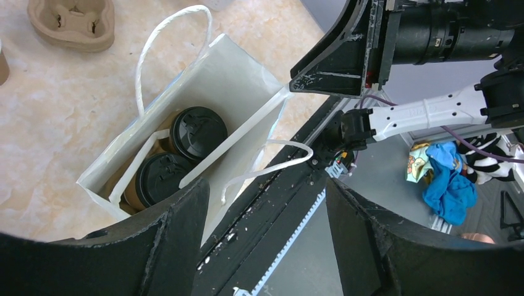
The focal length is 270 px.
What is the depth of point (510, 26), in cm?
21.5
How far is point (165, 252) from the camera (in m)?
0.086
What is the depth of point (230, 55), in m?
0.317
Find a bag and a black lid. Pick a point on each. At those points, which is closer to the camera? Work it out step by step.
Bag: at (224, 83), depth ≈ 37.3 cm
Black lid: at (199, 131), depth ≈ 41.1 cm
Depths: 37.3 < 41.1
Closer: bag
